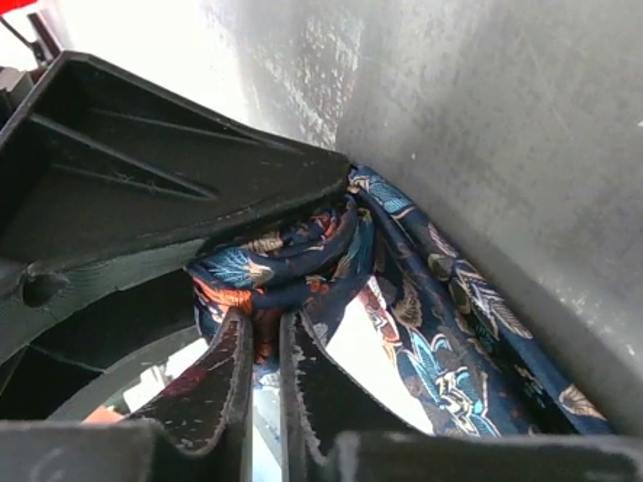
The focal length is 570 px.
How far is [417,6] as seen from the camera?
10.7 centimetres

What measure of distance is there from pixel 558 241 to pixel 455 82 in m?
0.035

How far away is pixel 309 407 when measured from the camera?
8.3 cm

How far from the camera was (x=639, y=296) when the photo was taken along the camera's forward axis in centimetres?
9.4

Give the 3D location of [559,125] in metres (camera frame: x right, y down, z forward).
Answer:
(0.038, -0.018, 0.092)

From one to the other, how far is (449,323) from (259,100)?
10.0 centimetres

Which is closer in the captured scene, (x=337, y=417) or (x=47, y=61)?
(x=337, y=417)

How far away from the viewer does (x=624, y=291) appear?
0.096 metres

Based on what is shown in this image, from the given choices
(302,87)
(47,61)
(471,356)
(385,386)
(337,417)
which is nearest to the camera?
(337,417)

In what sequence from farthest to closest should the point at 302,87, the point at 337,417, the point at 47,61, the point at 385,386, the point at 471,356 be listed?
the point at 47,61 → the point at 385,386 → the point at 302,87 → the point at 471,356 → the point at 337,417

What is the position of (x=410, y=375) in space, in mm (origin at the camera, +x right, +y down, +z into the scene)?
(23, 36, 153)

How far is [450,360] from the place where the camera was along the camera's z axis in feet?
0.429

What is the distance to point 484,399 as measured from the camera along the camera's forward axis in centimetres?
12.2

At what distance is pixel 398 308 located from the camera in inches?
5.78

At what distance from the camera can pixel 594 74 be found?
8.3cm

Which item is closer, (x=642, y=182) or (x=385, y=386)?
(x=642, y=182)

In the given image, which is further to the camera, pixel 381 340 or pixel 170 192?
pixel 381 340

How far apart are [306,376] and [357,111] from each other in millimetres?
71

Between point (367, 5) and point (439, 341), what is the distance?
0.249 feet

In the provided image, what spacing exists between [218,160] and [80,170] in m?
0.034

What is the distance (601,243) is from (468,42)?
4.1cm

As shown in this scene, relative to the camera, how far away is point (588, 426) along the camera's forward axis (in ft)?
0.355

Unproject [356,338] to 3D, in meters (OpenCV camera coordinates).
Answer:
(0.012, 0.035, 0.204)
